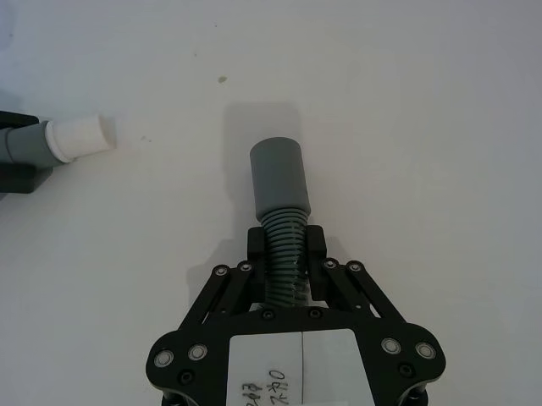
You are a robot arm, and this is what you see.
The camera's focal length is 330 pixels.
How much farther the surface at (239, 112) is than the surface at (417, 254) from the camera: 31 mm.
How much farther the surface at (408, 47) is than the surface at (295, 150) from the camera: 53 mm.
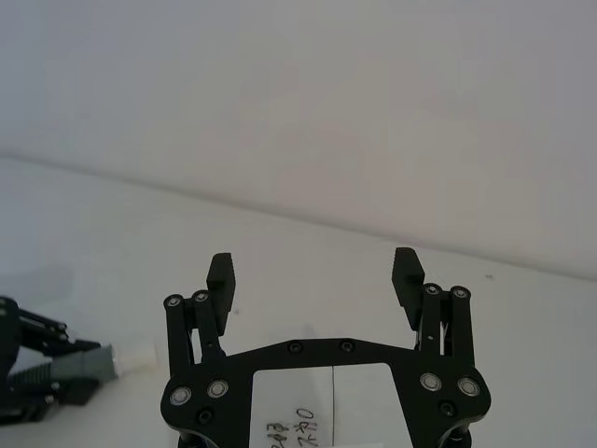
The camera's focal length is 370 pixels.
How much farther the surface at (344, 272) is than the surface at (91, 418) from the camera: 152 mm.
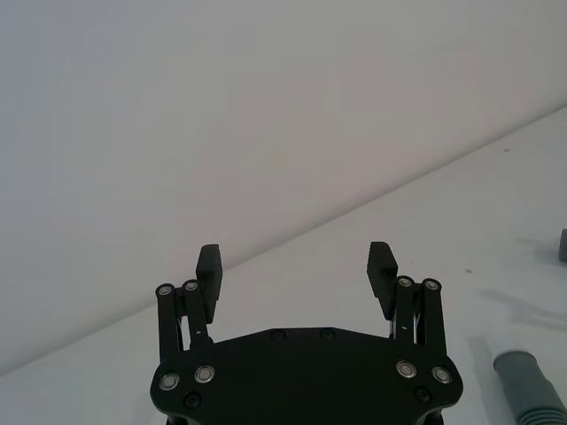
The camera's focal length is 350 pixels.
How much farther the surface at (204, 216) is than the surface at (291, 411) from the camera: 296 mm.
